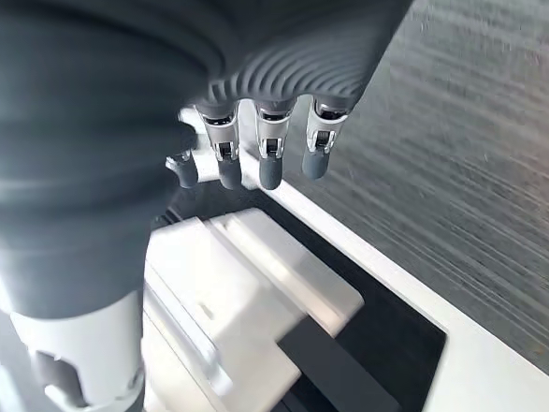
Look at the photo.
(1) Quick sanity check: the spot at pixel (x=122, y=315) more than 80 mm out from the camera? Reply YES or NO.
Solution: NO
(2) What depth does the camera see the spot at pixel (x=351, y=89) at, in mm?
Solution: Roughly 94 mm from the viewpoint.
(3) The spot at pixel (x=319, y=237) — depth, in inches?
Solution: 24.8 in from the camera.
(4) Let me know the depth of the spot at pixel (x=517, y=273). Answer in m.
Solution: 0.564 m from the camera.
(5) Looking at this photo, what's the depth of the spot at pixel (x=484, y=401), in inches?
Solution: The depth is 17.7 in.
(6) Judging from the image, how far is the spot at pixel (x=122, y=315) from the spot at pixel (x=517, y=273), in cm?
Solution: About 70.0 cm, straight-line.
